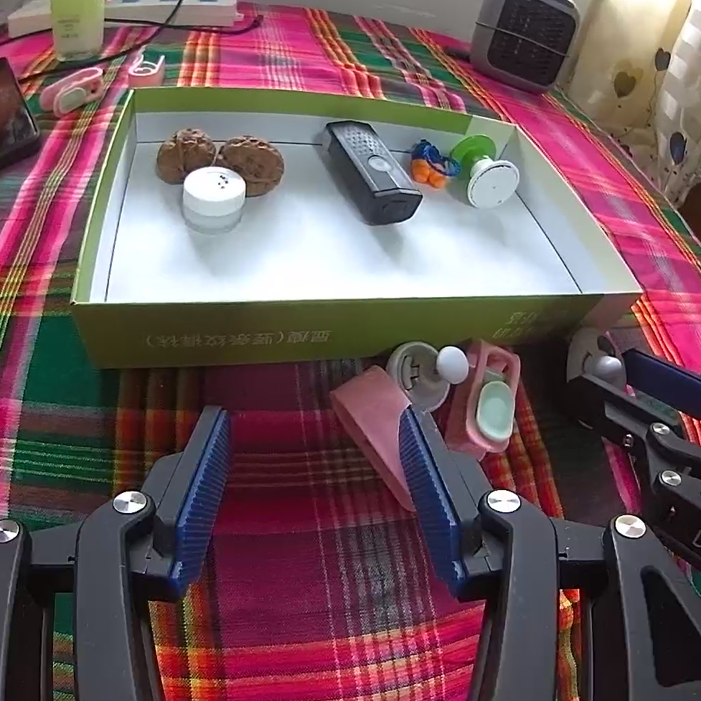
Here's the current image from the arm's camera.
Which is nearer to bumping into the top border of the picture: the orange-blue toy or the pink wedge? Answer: the orange-blue toy
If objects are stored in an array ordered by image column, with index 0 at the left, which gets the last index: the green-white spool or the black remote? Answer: the green-white spool
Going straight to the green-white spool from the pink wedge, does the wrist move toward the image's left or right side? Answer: right
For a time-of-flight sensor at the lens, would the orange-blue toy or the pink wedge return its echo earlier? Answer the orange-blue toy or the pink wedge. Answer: the pink wedge
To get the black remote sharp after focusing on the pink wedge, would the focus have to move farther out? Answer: yes
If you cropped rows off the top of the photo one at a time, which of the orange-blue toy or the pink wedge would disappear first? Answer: the orange-blue toy
